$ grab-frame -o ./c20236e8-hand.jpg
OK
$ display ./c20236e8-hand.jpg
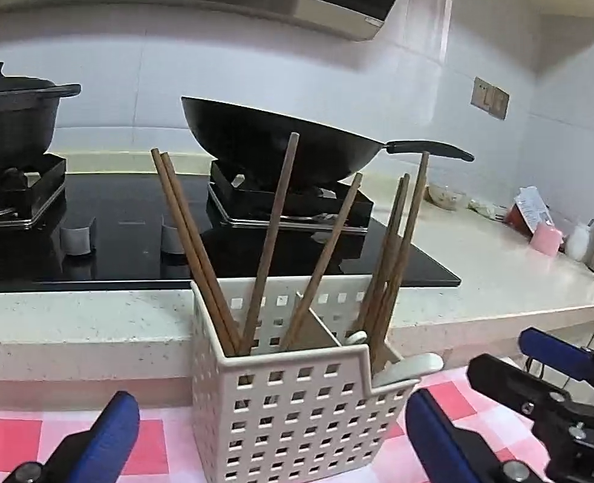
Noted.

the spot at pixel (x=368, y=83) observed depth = 870 mm
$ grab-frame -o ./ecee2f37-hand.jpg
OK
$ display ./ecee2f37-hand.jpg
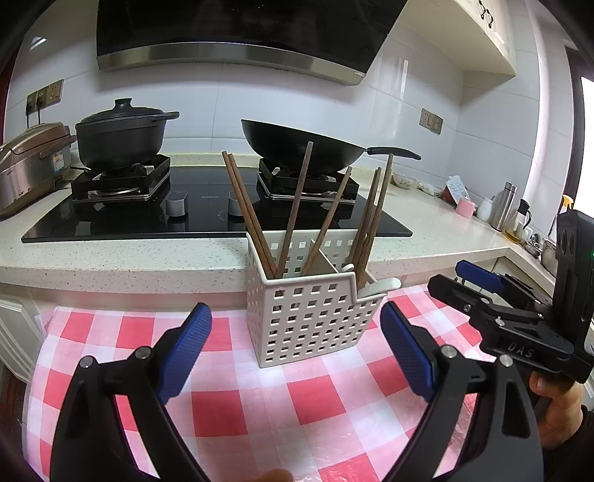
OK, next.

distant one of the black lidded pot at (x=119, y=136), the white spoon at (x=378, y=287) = The black lidded pot
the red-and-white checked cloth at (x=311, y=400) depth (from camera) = 219 mm
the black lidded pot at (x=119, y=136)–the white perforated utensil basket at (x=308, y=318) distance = 454 mm
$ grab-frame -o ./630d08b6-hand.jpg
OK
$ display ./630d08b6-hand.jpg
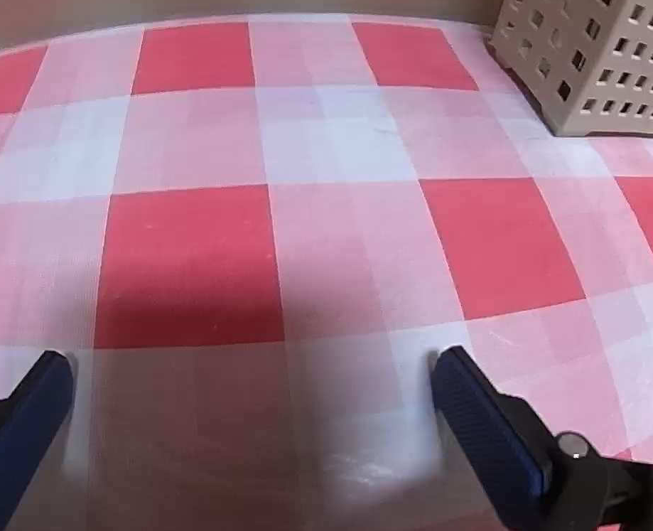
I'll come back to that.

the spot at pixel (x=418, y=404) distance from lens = 118 mm
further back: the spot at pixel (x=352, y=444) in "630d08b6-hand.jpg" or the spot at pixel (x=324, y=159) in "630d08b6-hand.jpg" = The spot at pixel (x=324, y=159) in "630d08b6-hand.jpg"
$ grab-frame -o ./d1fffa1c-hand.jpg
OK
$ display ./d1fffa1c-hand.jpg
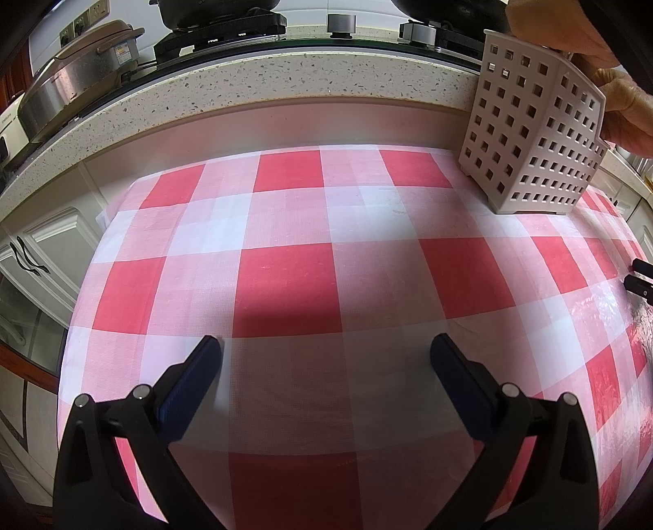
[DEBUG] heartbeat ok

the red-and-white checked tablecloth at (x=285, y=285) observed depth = 136 mm
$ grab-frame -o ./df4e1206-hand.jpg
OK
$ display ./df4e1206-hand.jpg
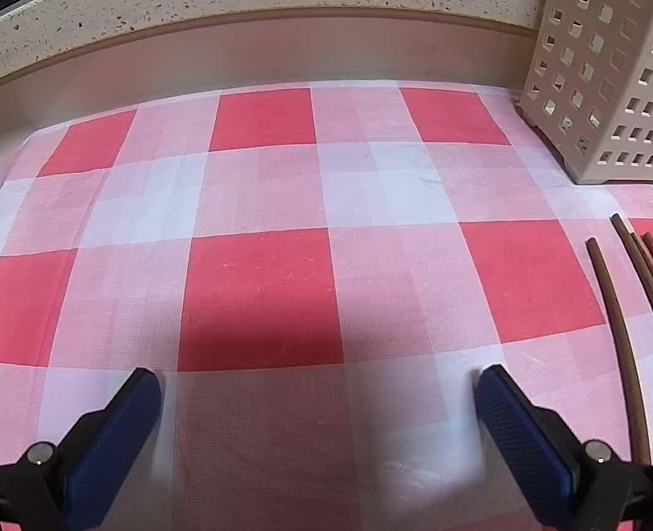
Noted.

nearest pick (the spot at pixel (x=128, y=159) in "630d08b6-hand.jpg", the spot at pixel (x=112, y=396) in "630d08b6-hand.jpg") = The spot at pixel (x=112, y=396) in "630d08b6-hand.jpg"
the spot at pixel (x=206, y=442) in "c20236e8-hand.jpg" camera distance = 222 mm
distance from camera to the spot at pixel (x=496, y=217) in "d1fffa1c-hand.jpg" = 171 mm
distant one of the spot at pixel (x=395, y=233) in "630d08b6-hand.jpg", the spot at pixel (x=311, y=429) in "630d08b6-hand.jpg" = The spot at pixel (x=395, y=233) in "630d08b6-hand.jpg"
